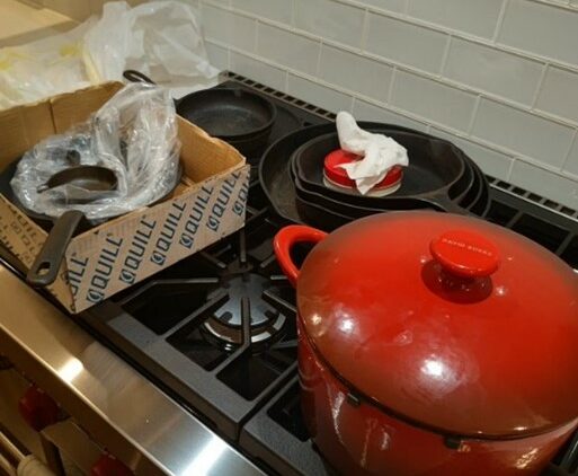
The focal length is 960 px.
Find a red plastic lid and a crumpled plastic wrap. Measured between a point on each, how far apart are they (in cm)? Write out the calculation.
Red plastic lid: at (345, 178), depth ≈ 135.1 cm
Crumpled plastic wrap: at (114, 149), depth ≈ 136.9 cm
Difference in the image plane ≈ 33.0 cm
Depth difference = 136.9 - 135.1 = 1.8 cm
Distance = sqrt(difference in the image plane^2 + depth difference^2) = sqrt(33.0^2 + 1.8^2) = 33.0 cm
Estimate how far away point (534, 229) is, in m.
1.398
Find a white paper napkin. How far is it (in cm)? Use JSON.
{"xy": [370, 152], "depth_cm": 134.6}
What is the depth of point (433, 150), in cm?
143.3
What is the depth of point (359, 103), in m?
1.585
